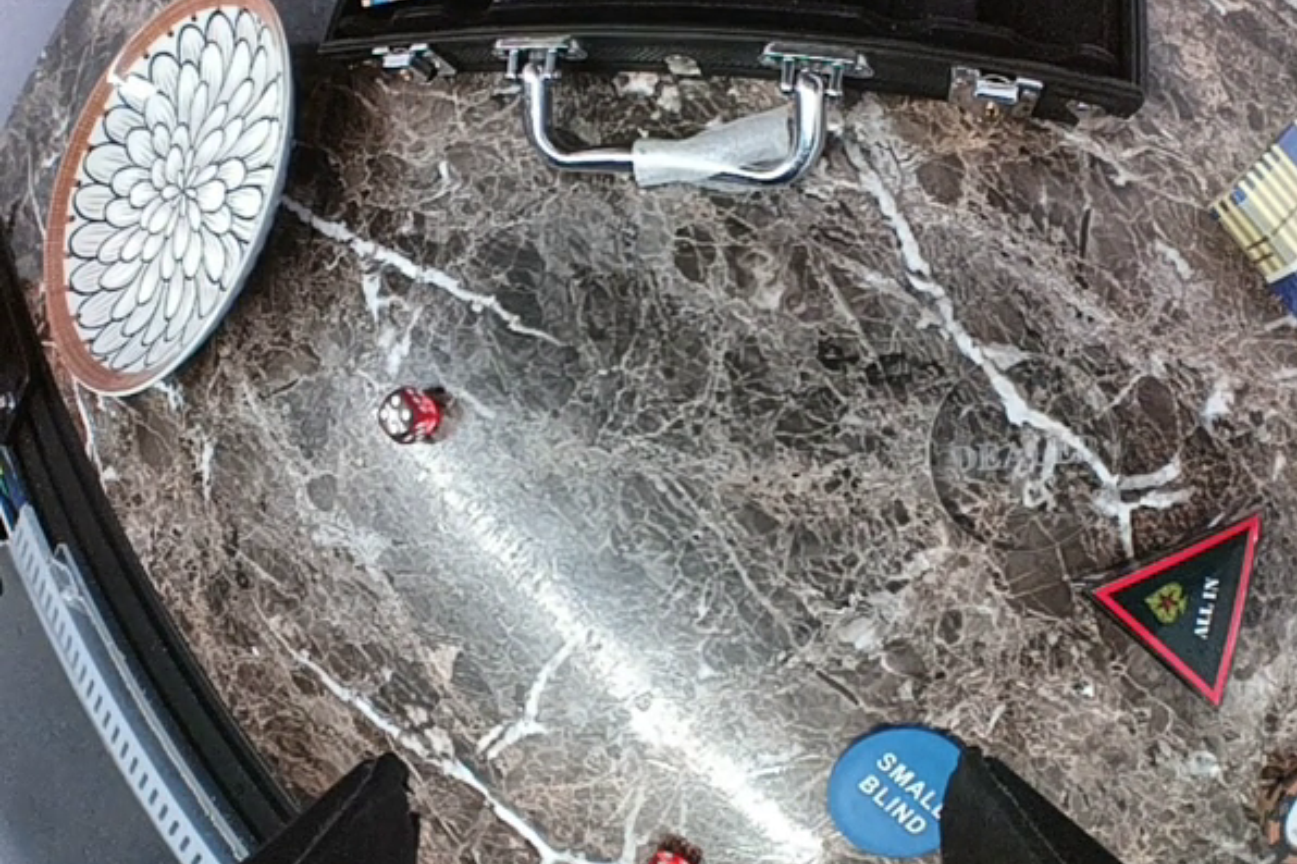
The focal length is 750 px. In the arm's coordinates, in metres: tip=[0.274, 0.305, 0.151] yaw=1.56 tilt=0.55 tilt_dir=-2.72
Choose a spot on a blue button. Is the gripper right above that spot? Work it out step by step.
Blue button: at (893, 793)
Where the gripper would land: (792, 613)
Gap right in the picture: about 0.035 m
Gap up in the picture: about -0.060 m
Picture right, in the arm's axes = (cos(yaw), sin(yaw)) = (cos(1.56), sin(1.56)) = (0.011, 1.000)
Picture up, in the arm's axes = (-sin(yaw), cos(yaw)) = (-1.000, 0.011)
Move = gap right * picture right + gap up * picture up = 0.035 * (0.011, 1.000) + (-0.060) * (-1.000, 0.011) = (0.060, 0.034) m
Target = tip + move = (0.274, 0.305) + (0.060, 0.034) = (0.334, 0.339) m
Distance to move = sqrt(0.060^2 + 0.034^2) = 0.069 m
Lined up (within 0.02 m)? 0.069 >= 0.02, so no
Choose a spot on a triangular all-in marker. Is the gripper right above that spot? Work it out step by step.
Triangular all-in marker: at (1187, 601)
Where the gripper would land: (792, 613)
Gap right in the picture: about 0.125 m
Gap up in the picture: about 0.002 m
Picture right, in the arm's axes = (cos(yaw), sin(yaw)) = (cos(1.56), sin(1.56)) = (0.011, 1.000)
Picture up, in the arm's axes = (-sin(yaw), cos(yaw)) = (-1.000, 0.011)
Move = gap right * picture right + gap up * picture up = 0.125 * (0.011, 1.000) + 0.002 * (-1.000, 0.011) = (-0.001, 0.125) m
Target = tip + move = (0.274, 0.305) + (-0.001, 0.125) = (0.273, 0.430) m
Distance to move = sqrt((-0.001)^2 + 0.125^2) = 0.125 m
Lined up (within 0.02 m)? 0.125 >= 0.02, so no
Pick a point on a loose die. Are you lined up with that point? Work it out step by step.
Loose die: at (410, 414)
Where the gripper would land: (792, 613)
Gap right in the picture: about -0.130 m
Gap up in the picture: about 0.065 m
Picture right, in the arm's axes = (cos(yaw), sin(yaw)) = (cos(1.56), sin(1.56)) = (0.011, 1.000)
Picture up, in the arm's axes = (-sin(yaw), cos(yaw)) = (-1.000, 0.011)
Move = gap right * picture right + gap up * picture up = -0.130 * (0.011, 1.000) + 0.065 * (-1.000, 0.011) = (-0.066, -0.129) m
Target = tip + move = (0.274, 0.305) + (-0.066, -0.129) = (0.208, 0.176) m
Distance to move = sqrt((-0.066)^2 + (-0.129)^2) = 0.145 m
Lined up (within 0.02 m)? 0.145 >= 0.02, so no
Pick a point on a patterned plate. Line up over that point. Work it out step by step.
Patterned plate: at (164, 177)
Where the gripper would land: (792, 613)
Gap right in the picture: about -0.306 m
Gap up in the picture: about 0.193 m
Picture right, in the arm's axes = (cos(yaw), sin(yaw)) = (cos(1.56), sin(1.56)) = (0.011, 1.000)
Picture up, in the arm's axes = (-sin(yaw), cos(yaw)) = (-1.000, 0.011)
Move = gap right * picture right + gap up * picture up = -0.306 * (0.011, 1.000) + 0.193 * (-1.000, 0.011) = (-0.196, -0.304) m
Target = tip + move = (0.274, 0.305) + (-0.196, -0.304) = (0.078, 0.001) m
Distance to move = sqrt((-0.196)^2 + (-0.304)^2) = 0.362 m
Lined up already (within 0.02 m)? 0.362 >= 0.02, so no
